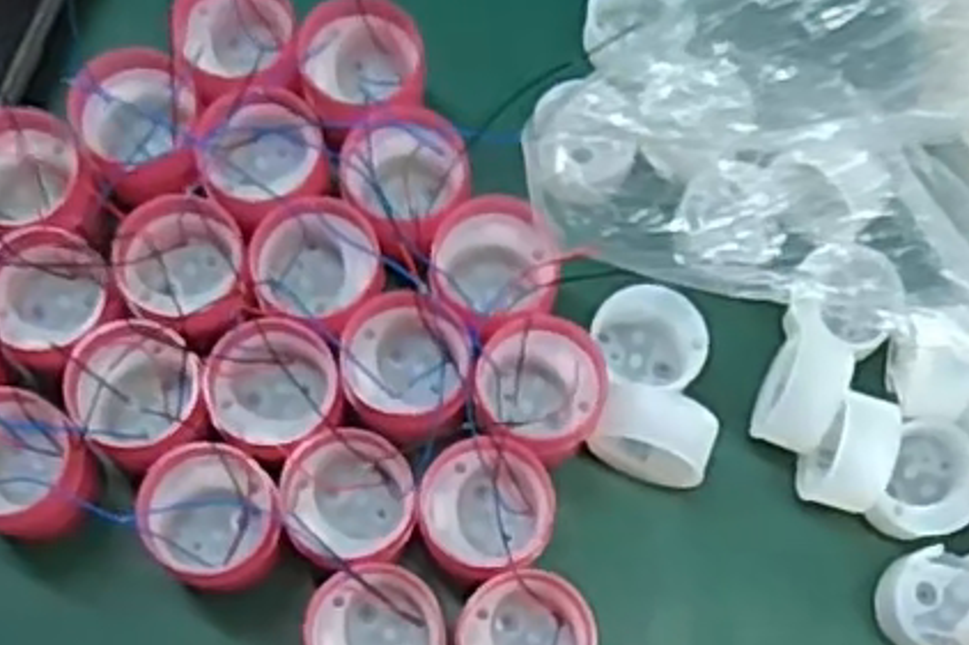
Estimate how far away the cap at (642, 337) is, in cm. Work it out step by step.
Opposite edges: (591, 335), (709, 335)
Physical size: about 2.8 cm
Size in pixels = 709 - 591 = 118 px
Focal length: about 1300 px
Distance = focal length * physical size / size in pixels = 1300 * 2.8 / 118 = 30.8 cm
